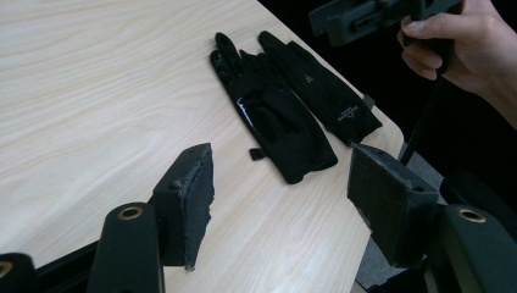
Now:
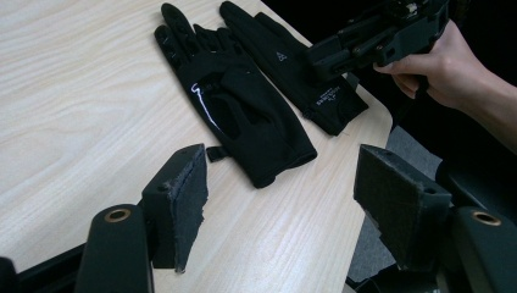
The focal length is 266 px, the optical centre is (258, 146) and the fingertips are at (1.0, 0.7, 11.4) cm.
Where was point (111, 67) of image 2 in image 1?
[178, 81]
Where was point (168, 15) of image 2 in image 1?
[221, 42]
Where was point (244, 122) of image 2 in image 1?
[279, 130]
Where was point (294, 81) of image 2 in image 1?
[319, 100]
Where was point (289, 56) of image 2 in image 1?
[315, 78]
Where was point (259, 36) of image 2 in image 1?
[290, 60]
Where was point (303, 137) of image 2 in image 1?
[326, 145]
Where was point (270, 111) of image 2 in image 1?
[299, 123]
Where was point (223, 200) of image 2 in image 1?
[262, 191]
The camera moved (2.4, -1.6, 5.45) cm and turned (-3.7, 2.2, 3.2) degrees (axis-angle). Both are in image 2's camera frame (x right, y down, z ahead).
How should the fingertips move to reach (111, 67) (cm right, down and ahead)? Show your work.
Match in image 1: (178, 81)
Lens distortion: small
Without the rotation = (178, 81) rotated by (3.7, -2.2, -3.2) degrees = (161, 67)
Parallax in x = 161 - 111 = 50 px
Pixels from centre = 161 - 258 = -97 px
Depth = (focal length * move right - pixels from centre * move ahead) / parallax = (266 * 2.4 - (-97) * 5.45) / 50 = (638.4 - (-528.65)) / 50 = 1167.05 / 50 = 23.3 cm
Right of the camera: about -13.0 cm
Down from the camera: about -7.0 cm
From the fingertips = (right, down, depth) - fingertips = (-13.0, -7.0, 23.3) - (1.0, 0.7, 11.4) = (-14.0, -7.7, 11.9) cm
Between the fingers? no
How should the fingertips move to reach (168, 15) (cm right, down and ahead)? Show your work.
Match in image 1: (221, 42)
Lens distortion: small
Without the rotation = (221, 42) rotated by (3.7, -2.2, -3.2) degrees = (203, 24)
Parallax in x = 203 - 168 = 35 px
Pixels from centre = 203 - 258 = -55 px
Depth = (focal length * move right - pixels from centre * move ahead) / parallax = (266 * 2.4 - (-55) * 5.45) / 35 = (638.4 - (-299.75)) / 35 = 938.15 / 35 = 26.8 cm
Right of the camera: about -9.2 cm
Down from the camera: about -13.4 cm
From the fingertips = (right, down, depth) - fingertips = (-9.2, -13.4, 26.8) - (1.0, 0.7, 11.4) = (-10.2, -14.1, 15.4) cm
Between the fingers? no
